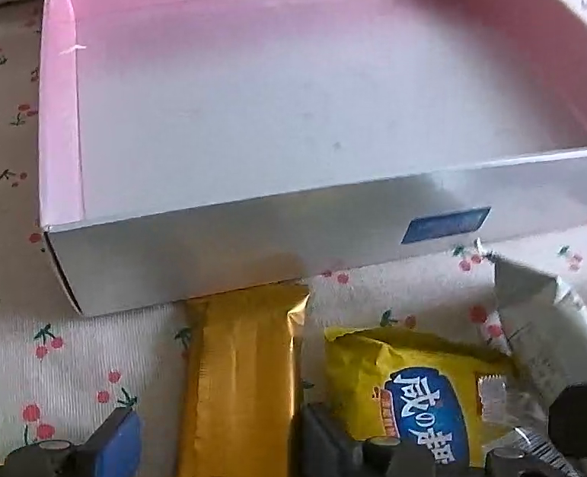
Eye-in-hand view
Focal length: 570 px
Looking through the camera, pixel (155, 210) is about 15 cm away.
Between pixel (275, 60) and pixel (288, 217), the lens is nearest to pixel (288, 217).
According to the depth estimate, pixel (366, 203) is 17 cm from the camera.
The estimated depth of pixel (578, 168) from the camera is 19 cm.
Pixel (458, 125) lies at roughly 25 cm from the camera.
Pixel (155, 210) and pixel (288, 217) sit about 4 cm from each other.
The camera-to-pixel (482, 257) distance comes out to 21 cm.
